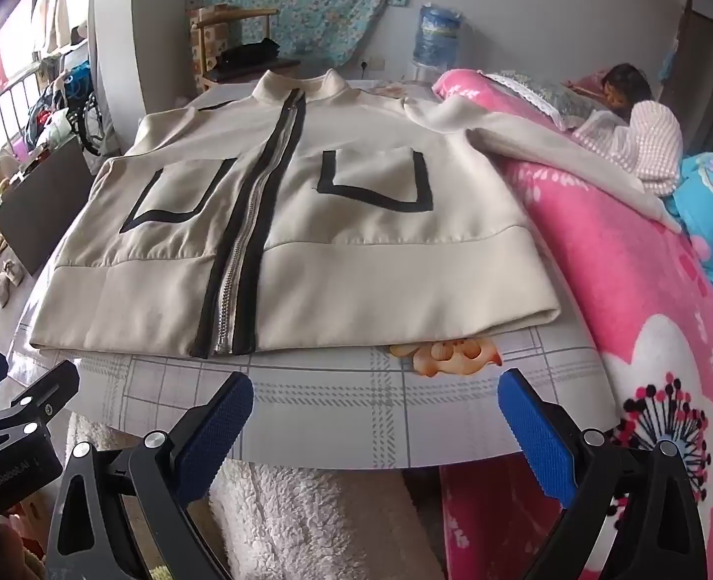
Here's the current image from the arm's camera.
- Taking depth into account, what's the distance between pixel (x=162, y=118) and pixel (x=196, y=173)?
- Around 0.194 m.
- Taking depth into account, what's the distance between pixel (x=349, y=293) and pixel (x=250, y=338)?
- Around 0.063 m.
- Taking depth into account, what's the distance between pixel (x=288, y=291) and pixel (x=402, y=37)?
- Around 1.893 m.
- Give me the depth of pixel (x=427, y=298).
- Around 0.179 m.
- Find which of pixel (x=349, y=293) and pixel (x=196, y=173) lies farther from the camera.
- Pixel (x=196, y=173).
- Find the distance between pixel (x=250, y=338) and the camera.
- Around 0.159 m.
